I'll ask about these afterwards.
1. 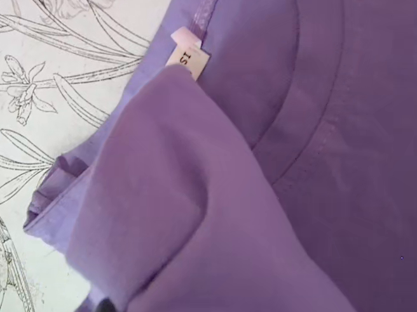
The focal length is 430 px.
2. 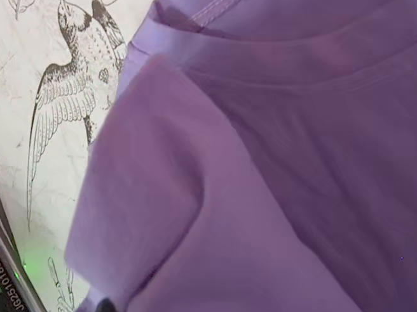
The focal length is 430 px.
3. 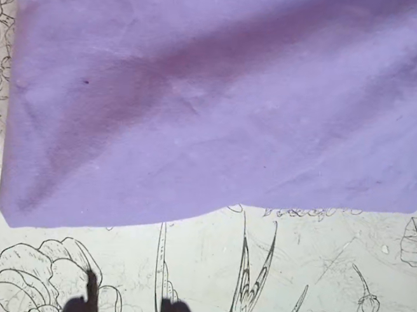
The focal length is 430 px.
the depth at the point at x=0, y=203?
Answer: 21.5 cm
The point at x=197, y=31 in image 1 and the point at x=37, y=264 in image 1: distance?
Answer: 16.6 cm
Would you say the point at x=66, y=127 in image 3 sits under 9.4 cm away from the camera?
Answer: no
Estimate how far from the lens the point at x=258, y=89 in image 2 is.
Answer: 19.4 cm
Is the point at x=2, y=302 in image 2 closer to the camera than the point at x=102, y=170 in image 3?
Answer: no
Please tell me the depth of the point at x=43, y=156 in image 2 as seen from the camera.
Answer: 26.6 cm
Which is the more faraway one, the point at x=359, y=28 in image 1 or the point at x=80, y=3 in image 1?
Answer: the point at x=80, y=3 in image 1
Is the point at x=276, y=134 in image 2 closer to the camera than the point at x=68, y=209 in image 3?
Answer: yes
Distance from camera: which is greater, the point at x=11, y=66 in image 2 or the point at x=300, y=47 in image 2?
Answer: the point at x=11, y=66 in image 2
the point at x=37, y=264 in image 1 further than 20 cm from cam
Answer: yes
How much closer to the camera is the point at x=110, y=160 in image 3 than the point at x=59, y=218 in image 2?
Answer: 5.5 cm
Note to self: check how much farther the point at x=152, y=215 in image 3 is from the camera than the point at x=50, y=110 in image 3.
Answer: 4.6 cm
